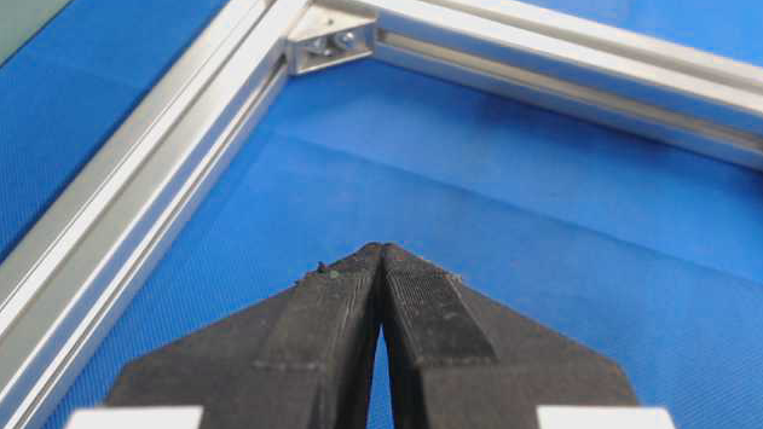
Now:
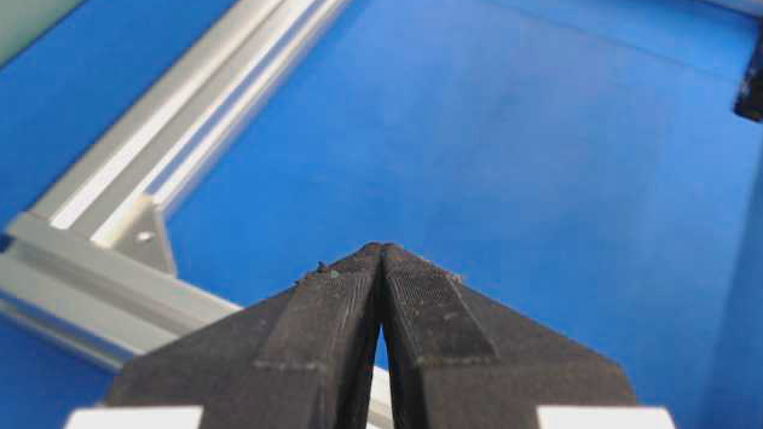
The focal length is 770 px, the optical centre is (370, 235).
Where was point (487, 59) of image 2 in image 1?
hidden
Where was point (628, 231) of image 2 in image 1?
out of view
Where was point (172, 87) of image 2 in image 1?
out of view
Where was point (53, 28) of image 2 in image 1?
out of view
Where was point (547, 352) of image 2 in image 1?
on the gripper
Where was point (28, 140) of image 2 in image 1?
out of view
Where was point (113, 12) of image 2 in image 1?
out of view
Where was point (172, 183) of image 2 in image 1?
out of view
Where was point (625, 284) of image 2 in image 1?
out of view
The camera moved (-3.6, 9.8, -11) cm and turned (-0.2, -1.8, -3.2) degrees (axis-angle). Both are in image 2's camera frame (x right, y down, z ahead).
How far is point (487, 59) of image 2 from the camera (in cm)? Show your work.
In image 1: hidden, so can't triangulate
Depth by eye ≈ 37.3 cm
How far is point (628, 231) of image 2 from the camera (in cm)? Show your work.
In image 1: out of view, so can't triangulate
Depth by eye ≈ 31.4 cm
